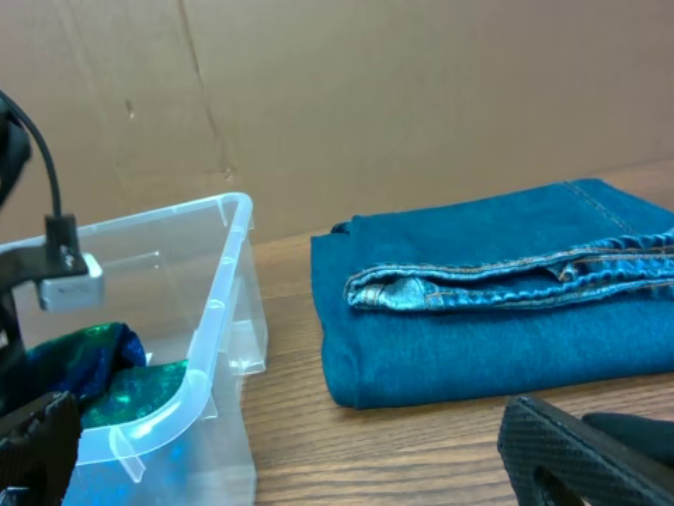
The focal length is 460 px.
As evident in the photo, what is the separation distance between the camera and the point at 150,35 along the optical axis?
1.703 ft

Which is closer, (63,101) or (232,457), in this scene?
(232,457)

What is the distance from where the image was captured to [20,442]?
70 mm

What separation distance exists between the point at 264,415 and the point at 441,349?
5.66 inches

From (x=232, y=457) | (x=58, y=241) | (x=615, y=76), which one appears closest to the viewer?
(x=232, y=457)

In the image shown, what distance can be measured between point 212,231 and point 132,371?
157 millimetres

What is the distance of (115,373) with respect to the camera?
302 millimetres

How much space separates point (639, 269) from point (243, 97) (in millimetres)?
445

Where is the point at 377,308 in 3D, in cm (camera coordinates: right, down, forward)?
(3.0, 4.3, 36.2)

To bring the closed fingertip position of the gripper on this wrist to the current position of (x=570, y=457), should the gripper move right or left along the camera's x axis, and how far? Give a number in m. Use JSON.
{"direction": "right", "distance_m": 0.048}

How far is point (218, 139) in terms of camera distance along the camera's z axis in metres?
0.580

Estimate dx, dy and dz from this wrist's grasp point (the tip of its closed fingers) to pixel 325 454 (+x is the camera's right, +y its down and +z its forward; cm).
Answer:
(0.2, 10.3, 21.6)

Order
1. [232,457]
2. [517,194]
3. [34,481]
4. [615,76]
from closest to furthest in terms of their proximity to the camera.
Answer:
[34,481], [232,457], [517,194], [615,76]

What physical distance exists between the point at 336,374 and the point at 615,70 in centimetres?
53.1

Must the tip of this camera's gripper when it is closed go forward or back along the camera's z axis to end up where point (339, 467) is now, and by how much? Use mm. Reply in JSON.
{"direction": "forward", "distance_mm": 206}

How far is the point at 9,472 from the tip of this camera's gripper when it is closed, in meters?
0.050

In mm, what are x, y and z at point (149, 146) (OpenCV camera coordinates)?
(-246, -140, 576)

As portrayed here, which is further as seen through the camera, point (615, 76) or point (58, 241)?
point (615, 76)

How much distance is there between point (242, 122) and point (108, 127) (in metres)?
0.173

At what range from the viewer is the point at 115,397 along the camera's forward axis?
28.0 centimetres

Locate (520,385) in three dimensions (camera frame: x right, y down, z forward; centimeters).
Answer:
(12.3, 9.0, 32.1)

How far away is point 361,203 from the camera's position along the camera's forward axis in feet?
2.085

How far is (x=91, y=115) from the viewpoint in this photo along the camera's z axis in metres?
0.550

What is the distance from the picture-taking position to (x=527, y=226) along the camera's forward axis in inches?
18.03

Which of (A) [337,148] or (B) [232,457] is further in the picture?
(A) [337,148]

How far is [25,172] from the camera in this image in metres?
0.573

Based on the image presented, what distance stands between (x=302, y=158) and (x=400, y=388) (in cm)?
36.7
